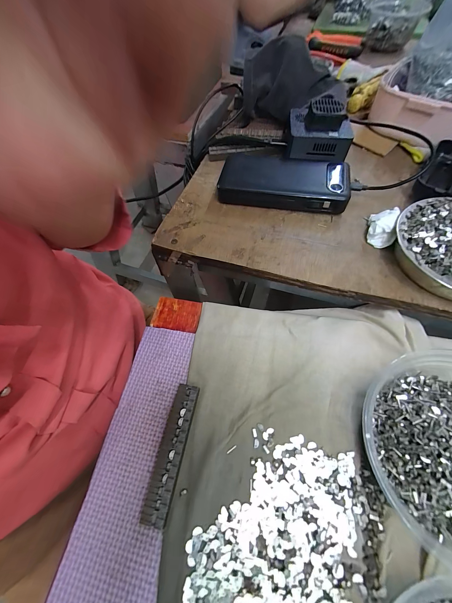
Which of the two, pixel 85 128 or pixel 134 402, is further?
pixel 134 402

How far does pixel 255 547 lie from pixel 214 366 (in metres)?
0.13

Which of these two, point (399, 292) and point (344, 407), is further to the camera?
point (399, 292)

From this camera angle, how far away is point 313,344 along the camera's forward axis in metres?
0.23

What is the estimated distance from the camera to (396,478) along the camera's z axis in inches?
6.45

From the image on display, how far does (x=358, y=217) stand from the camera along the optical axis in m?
0.28

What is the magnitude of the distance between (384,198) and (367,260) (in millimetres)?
104

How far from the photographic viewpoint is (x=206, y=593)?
0.15 meters

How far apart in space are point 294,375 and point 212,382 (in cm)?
7.6

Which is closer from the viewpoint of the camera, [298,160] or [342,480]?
[342,480]

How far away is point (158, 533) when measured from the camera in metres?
0.17

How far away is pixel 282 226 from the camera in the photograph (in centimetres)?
27.7

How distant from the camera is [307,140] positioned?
0.29 metres

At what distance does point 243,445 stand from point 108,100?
0.724 feet

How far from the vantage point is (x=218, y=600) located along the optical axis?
0.15 metres

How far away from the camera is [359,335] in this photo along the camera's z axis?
24.4 cm

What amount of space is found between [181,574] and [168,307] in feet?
0.70

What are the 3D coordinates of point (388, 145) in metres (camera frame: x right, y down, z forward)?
(0.231, -0.222, 0.335)

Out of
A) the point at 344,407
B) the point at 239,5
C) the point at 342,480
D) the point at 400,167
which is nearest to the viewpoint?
the point at 342,480

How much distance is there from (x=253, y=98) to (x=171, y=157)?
8.69 inches

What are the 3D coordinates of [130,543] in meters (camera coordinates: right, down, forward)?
(-0.069, 0.175, 0.170)

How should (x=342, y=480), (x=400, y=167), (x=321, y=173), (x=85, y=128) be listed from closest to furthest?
(x=85, y=128) → (x=342, y=480) → (x=321, y=173) → (x=400, y=167)

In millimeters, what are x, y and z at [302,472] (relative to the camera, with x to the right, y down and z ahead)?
(59, 133, 183)
